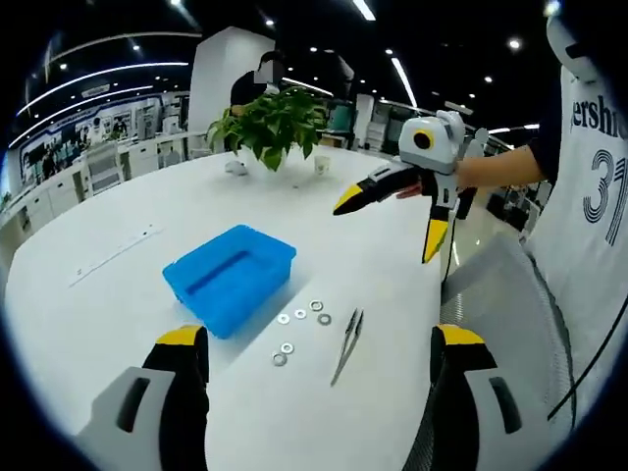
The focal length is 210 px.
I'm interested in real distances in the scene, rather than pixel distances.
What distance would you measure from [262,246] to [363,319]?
0.641 ft

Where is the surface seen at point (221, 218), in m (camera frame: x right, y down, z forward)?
(-0.230, -0.045, 0.454)

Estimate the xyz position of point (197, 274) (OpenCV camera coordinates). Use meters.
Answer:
(-0.185, 0.057, 0.276)

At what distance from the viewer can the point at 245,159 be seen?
69.3cm

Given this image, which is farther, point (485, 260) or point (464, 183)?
point (485, 260)

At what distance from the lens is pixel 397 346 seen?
0.234 meters

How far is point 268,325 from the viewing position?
245mm

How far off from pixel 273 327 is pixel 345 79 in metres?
1.996

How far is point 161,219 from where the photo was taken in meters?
0.410

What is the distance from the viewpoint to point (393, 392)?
17.8cm

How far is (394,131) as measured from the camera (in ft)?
16.465

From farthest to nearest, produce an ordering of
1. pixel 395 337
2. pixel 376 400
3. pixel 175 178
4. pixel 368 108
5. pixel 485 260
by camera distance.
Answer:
pixel 368 108 > pixel 175 178 > pixel 485 260 > pixel 395 337 > pixel 376 400

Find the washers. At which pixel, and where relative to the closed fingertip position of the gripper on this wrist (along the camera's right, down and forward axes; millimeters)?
(287,347), offset (-40, 74, 106)

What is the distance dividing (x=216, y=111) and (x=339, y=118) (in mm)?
2244

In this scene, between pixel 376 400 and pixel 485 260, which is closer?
pixel 376 400

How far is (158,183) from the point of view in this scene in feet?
2.028

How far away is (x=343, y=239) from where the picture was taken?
0.445m

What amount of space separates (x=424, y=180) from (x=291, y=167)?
2.470ft
